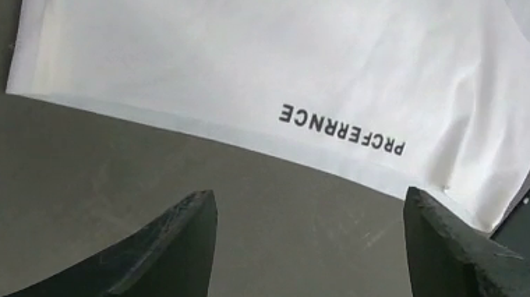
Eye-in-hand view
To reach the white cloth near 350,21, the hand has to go right.
